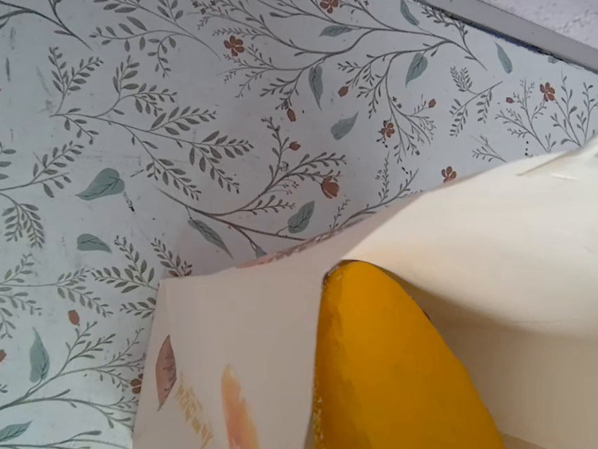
Camera distance of point <171, 136> in centimetres? -> around 34.7 cm
Need to know the nearer one: point <338, 19> or point <106, 66>. -> point <106, 66>
How far does point <128, 343> lie from the point of view of this shot in centimetres? -> around 32.0 cm
Estimate how far from the lens point <63, 400> is. Use centimetres. -> around 30.3 cm
What's the distance to point <200, 81> from the camera position in centimetres? -> around 35.9 cm
Checking: how far is point <128, 343> from point <63, 400> in centimetres? -> around 5.3 cm
I need the actual distance from point <338, 19> to point <106, 66>, not the on-screen one. Use centimetres. -> around 19.2 cm
